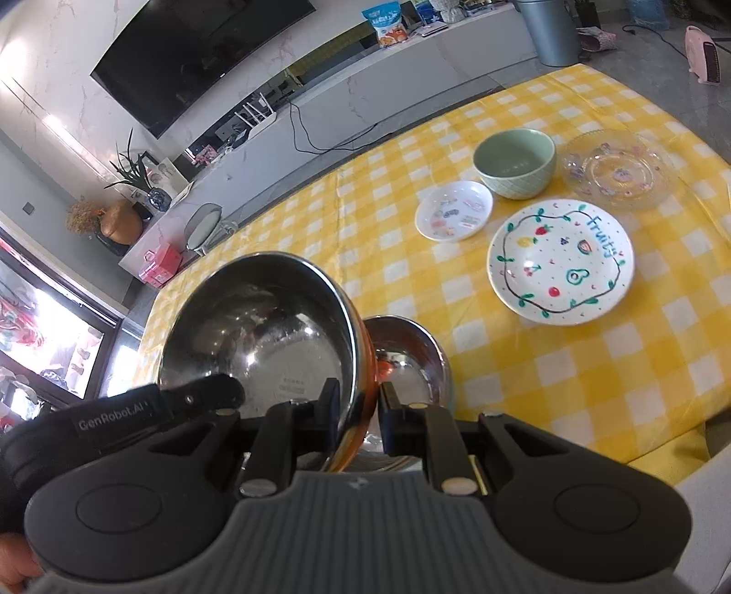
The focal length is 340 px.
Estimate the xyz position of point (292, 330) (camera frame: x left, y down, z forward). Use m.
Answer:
(0.035, 0.011, 0.175)

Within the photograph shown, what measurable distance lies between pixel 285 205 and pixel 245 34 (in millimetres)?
1342

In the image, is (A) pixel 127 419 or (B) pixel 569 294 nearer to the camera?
(A) pixel 127 419

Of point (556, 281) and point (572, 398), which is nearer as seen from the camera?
point (572, 398)

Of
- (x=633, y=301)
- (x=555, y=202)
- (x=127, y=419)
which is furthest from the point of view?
(x=555, y=202)

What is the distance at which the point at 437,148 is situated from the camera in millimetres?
460

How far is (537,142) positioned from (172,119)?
194.3cm

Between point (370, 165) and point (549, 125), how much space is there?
11.54 inches

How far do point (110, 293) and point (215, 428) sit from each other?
2.873 meters

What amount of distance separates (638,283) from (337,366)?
0.832 ft

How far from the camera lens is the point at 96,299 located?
2066mm

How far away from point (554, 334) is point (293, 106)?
5.372 ft

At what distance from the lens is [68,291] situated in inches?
74.74

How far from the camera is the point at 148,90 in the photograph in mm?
1327

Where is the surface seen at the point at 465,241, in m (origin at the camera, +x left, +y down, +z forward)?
(-0.110, -0.071, 0.344)

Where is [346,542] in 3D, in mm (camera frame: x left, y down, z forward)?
(2, 35, 43)

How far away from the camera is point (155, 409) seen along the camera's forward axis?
0.384ft

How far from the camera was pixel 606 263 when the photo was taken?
237 mm

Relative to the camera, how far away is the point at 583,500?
4.6cm

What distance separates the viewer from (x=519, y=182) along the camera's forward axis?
0.285 m

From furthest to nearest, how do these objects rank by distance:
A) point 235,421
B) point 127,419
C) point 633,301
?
1. point 633,301
2. point 127,419
3. point 235,421

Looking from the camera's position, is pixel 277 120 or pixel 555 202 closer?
pixel 555 202

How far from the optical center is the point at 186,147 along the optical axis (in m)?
1.737
